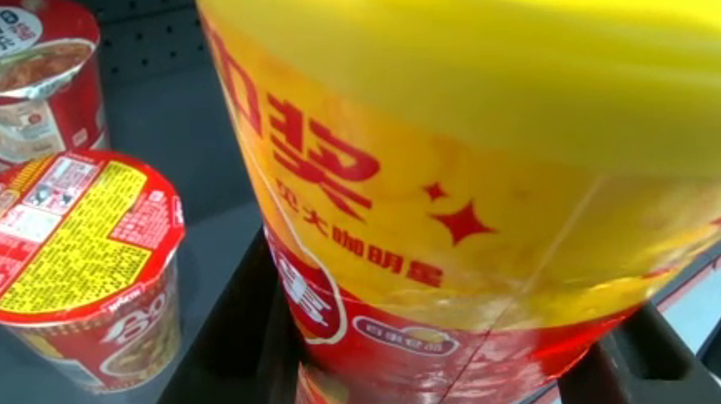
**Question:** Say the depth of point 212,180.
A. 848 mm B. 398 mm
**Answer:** B. 398 mm

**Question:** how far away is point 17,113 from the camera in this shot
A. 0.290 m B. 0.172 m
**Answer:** A. 0.290 m

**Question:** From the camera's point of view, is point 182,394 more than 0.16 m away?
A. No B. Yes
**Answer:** A. No

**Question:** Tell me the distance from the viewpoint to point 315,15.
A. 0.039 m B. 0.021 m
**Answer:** A. 0.039 m

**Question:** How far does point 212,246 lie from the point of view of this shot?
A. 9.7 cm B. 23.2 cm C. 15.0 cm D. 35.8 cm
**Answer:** D. 35.8 cm

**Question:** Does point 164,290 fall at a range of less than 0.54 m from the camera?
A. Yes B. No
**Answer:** A. Yes

